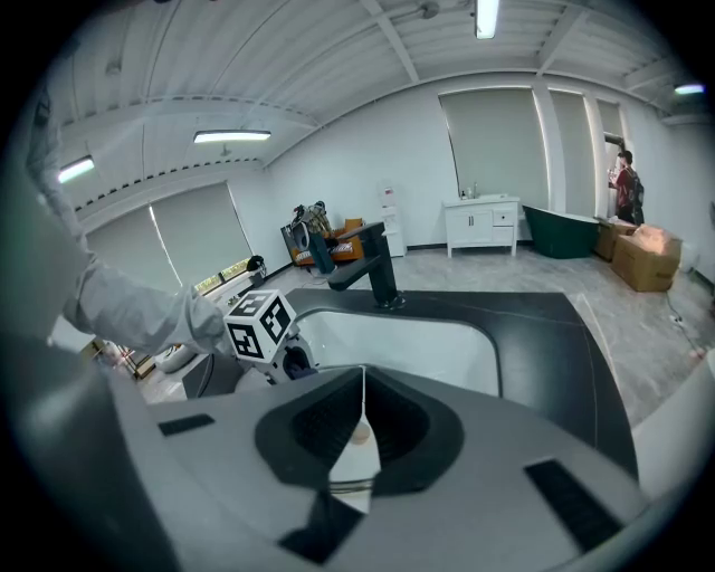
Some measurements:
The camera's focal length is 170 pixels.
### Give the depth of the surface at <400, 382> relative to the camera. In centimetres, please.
8.2cm.

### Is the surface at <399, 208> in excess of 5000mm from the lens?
Nope.

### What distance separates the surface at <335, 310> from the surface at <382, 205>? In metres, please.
2.600m.

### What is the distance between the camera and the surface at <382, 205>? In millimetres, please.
2594mm.

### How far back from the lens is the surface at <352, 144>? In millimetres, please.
2450mm.

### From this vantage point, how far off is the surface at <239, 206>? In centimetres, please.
314.4cm.

